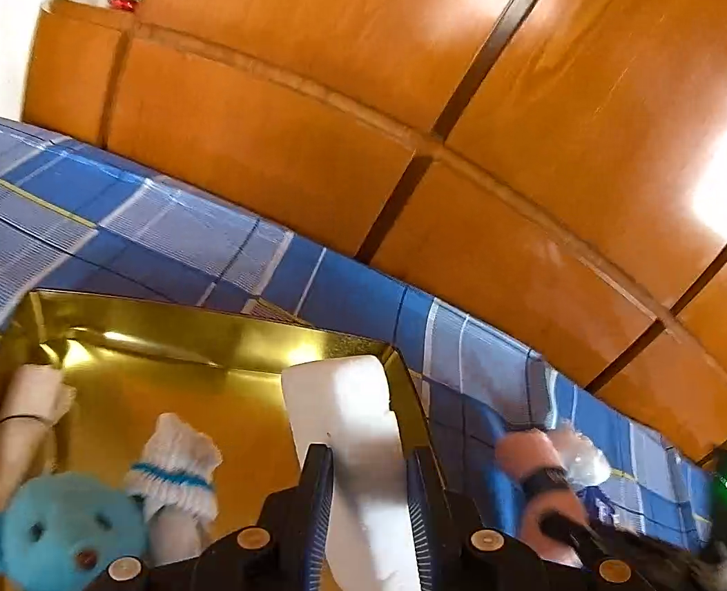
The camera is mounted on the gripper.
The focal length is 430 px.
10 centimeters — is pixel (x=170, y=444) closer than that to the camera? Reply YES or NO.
NO
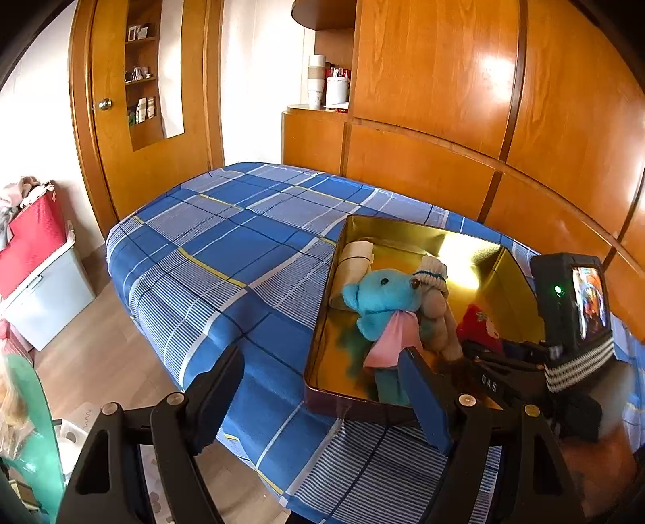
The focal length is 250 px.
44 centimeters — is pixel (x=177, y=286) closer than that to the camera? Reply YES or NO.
YES
